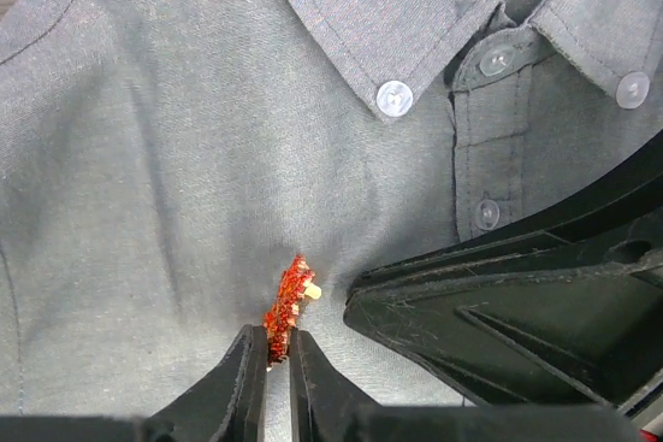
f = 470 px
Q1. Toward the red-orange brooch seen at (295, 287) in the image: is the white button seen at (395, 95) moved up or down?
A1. Down.

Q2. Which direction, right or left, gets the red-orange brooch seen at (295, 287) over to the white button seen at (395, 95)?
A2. Right.

